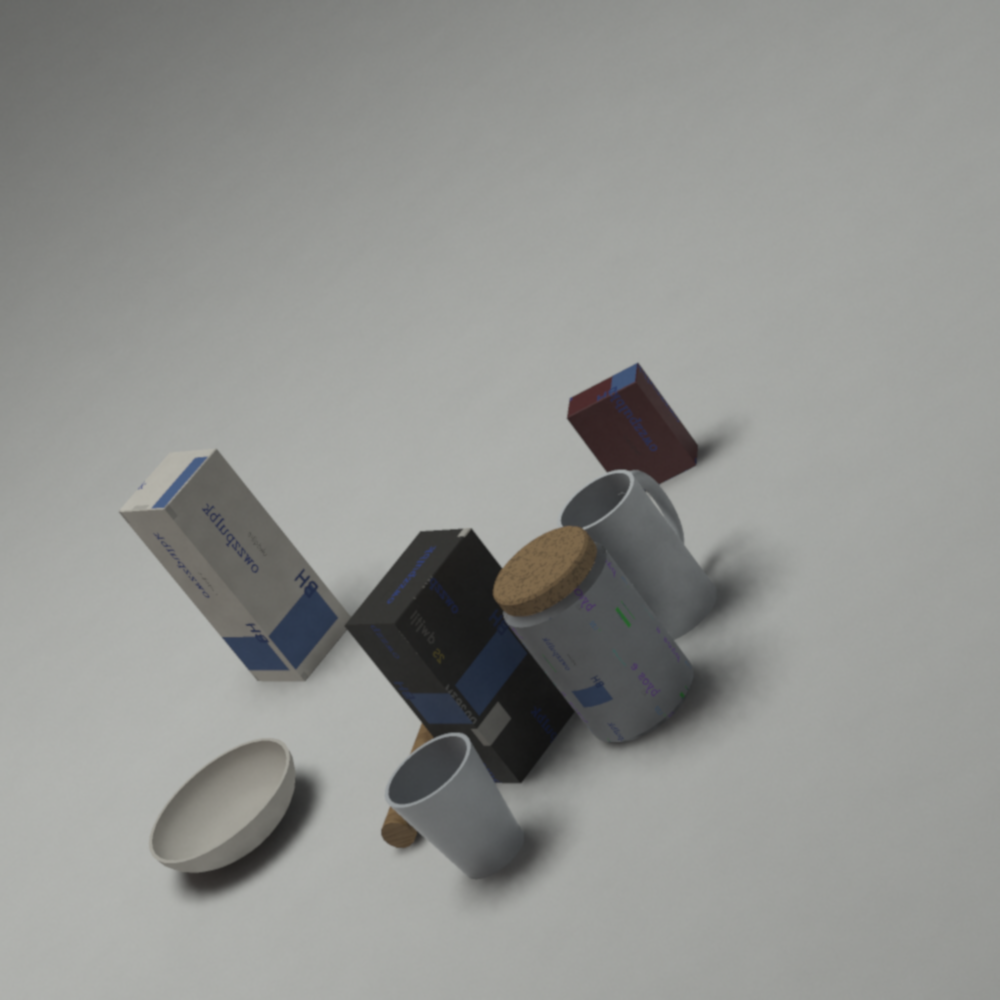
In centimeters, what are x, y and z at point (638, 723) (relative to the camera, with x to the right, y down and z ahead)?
(9.6, 15.5, 251.6)

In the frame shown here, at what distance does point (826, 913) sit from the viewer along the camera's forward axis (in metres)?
2.23

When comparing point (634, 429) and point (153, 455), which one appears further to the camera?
point (153, 455)

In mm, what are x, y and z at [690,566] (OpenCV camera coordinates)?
(137, 48, 2602)

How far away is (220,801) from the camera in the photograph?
2806 millimetres

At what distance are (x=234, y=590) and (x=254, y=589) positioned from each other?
1.9 centimetres

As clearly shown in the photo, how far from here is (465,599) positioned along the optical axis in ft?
8.37

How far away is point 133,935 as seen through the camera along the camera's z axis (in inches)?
108.10

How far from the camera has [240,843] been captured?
8.854 feet

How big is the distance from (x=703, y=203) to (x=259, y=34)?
1286 millimetres

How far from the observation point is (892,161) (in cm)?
301.5

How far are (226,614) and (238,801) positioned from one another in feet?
0.57

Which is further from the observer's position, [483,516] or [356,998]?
[483,516]

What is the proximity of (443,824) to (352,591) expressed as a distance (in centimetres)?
54.0

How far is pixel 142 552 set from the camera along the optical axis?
10.874 feet

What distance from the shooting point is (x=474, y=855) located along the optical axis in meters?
2.49

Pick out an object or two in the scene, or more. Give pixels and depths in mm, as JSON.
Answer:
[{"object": "cup", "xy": [456, 805], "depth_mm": 2468}]

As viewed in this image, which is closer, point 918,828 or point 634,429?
point 918,828
